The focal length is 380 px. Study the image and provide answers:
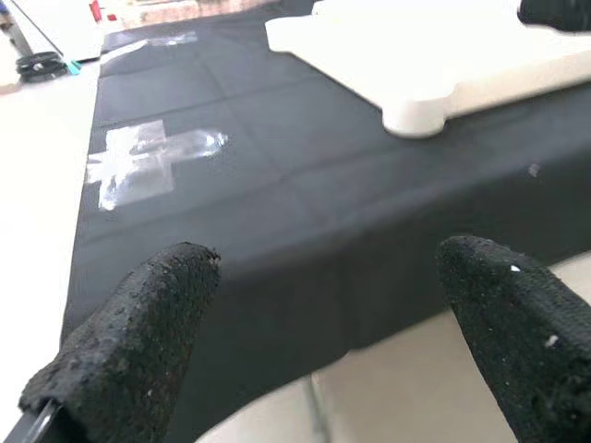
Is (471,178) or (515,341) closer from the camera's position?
(515,341)

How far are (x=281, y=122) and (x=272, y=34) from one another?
223 mm

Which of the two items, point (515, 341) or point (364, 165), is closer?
point (515, 341)

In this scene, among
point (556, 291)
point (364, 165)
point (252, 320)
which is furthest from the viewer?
point (364, 165)

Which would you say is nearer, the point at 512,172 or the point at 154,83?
the point at 512,172

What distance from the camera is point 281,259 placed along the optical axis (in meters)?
0.199

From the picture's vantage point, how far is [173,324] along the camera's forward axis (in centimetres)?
7.3

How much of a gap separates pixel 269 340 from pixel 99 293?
0.091 meters

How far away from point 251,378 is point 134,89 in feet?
1.121

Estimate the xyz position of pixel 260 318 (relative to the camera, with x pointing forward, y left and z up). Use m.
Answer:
(0.203, 0.020, -0.052)

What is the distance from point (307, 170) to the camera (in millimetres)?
252

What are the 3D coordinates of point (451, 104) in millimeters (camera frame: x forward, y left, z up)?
(279, -115, 88)

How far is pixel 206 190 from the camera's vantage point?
0.805 feet

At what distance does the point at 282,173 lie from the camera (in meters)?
0.252

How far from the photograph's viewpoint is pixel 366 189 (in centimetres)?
22.9

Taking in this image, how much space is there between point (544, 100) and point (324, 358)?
10.39 inches

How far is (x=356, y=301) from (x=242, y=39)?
469mm

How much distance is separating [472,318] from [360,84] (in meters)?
0.292

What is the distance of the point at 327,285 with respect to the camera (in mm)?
209

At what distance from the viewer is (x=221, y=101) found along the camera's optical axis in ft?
1.190

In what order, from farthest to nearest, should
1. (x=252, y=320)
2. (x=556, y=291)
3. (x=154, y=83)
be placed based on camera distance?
(x=154, y=83) > (x=252, y=320) > (x=556, y=291)

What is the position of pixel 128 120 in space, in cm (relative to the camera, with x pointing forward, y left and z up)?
(34.4, 15.5, 9.4)

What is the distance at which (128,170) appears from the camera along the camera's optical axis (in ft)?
0.893
